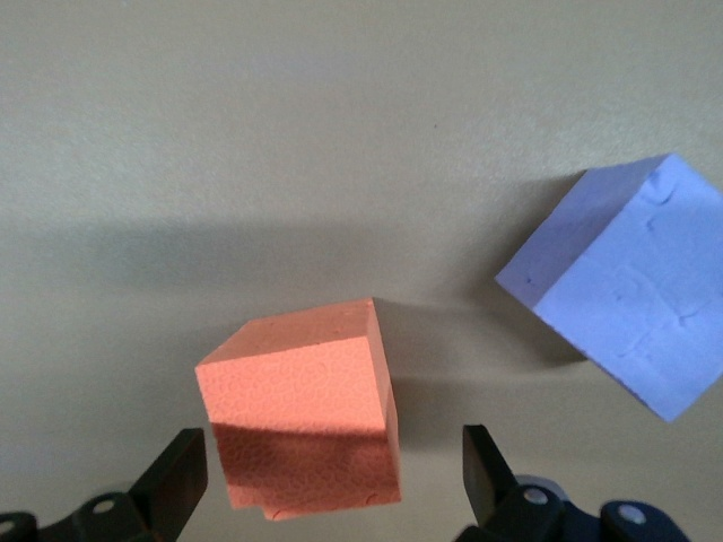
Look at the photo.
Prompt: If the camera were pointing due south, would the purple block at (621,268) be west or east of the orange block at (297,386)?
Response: west

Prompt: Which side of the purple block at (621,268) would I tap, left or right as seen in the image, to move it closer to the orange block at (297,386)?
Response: right

